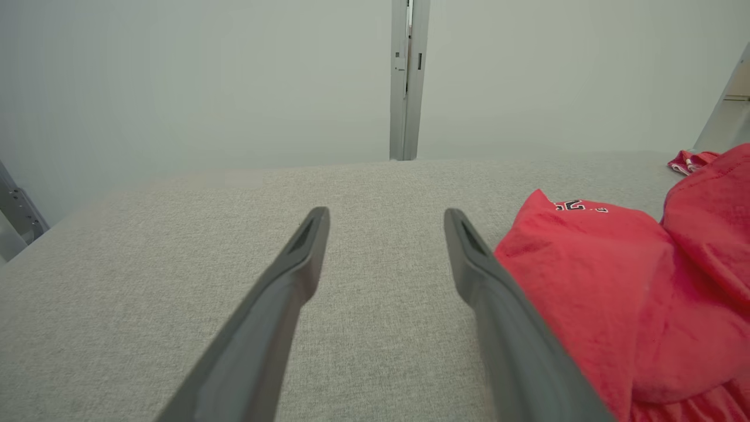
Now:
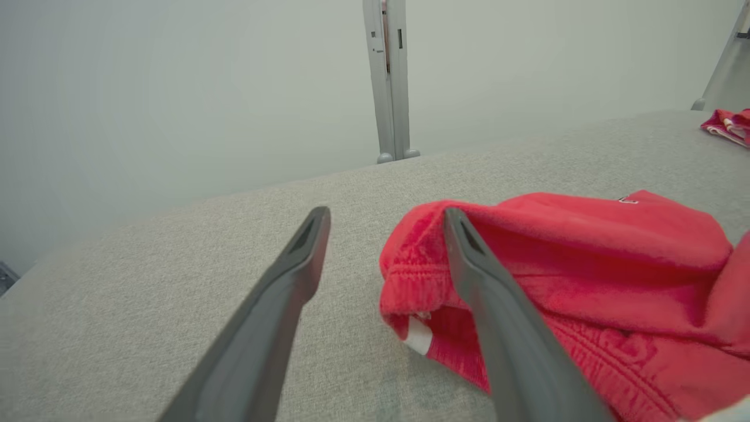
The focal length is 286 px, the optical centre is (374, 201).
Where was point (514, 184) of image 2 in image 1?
[494, 185]
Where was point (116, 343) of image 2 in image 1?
[171, 253]
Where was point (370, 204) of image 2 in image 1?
[376, 186]
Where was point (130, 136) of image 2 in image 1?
[175, 113]
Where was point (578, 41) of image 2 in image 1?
[578, 82]
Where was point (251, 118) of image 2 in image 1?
[281, 112]
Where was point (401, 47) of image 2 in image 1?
[419, 68]
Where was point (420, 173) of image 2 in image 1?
[421, 170]
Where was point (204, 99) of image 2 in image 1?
[244, 90]
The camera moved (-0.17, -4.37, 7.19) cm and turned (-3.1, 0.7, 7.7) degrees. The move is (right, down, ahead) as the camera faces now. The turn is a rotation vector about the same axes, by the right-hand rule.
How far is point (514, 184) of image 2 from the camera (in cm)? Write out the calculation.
Same point in image 1: (494, 185)
Lens distortion: small
Corrected for the turn = (494, 185) rotated by (3.1, -0.7, -7.7) degrees = (486, 154)
Parallax in y = 154 − 184 = -30 px
Pixels from centre = 154 − 201 = -47 px
Depth = (focal length × move down − pixels from centre × move ahead) ÷ parallax = (286 × (-4.37) − (-47) × 7.19) ÷ (-30) = (-1249.82 − (-337.93)) ÷ (-30) = -911.89 ÷ (-30) = 30.4 cm
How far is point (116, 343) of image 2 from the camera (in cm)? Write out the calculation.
Same point in image 1: (171, 253)
Lens distortion: too large to triangulate
Depth by eye ≈ 20.3 cm
